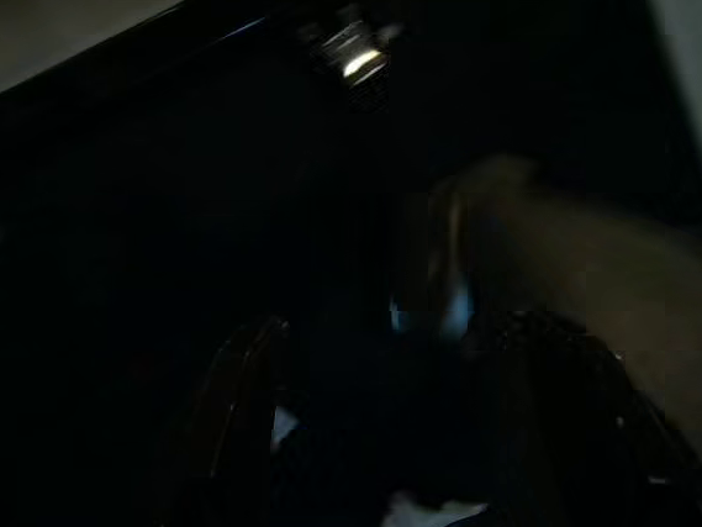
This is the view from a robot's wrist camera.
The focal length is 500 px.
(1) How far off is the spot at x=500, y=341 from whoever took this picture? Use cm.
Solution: 10.4 cm
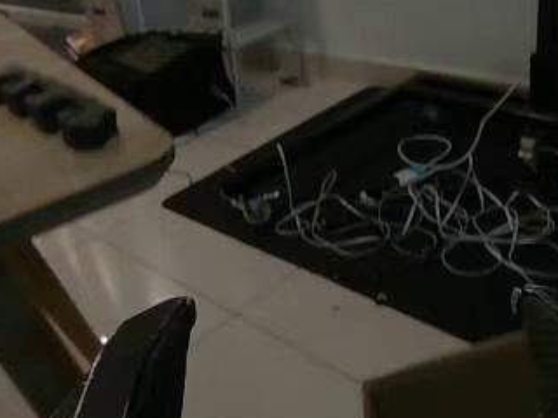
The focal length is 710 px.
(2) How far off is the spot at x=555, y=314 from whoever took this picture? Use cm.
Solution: 9.5 cm
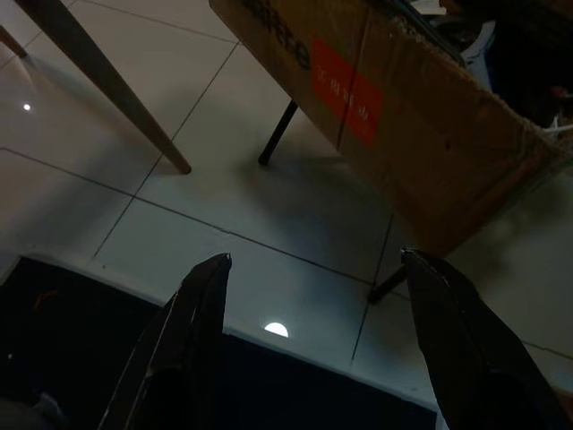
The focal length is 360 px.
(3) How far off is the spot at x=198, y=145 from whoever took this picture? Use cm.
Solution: 96.5 cm
